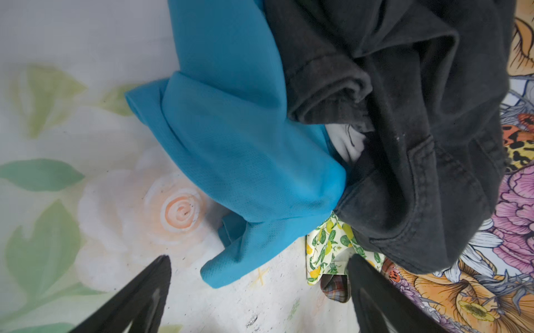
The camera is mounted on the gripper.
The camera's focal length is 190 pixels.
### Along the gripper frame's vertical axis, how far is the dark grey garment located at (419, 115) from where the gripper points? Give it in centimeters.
You'd move 5.4 cm up.

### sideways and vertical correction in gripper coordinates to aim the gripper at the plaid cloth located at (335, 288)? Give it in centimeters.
You'd move 13.3 cm right and 24.3 cm down.

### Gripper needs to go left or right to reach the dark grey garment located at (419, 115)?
That's right.

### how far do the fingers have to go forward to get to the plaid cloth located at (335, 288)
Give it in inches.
Roughly 5.3 in.

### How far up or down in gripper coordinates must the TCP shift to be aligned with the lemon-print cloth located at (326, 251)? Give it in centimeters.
Go 17.4 cm down.

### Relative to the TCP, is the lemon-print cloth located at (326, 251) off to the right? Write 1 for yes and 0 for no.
1

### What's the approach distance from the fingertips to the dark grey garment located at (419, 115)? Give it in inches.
That'd be 2.9 in.

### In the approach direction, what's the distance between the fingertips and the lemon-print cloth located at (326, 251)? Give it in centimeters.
14.9 cm from the fingertips.

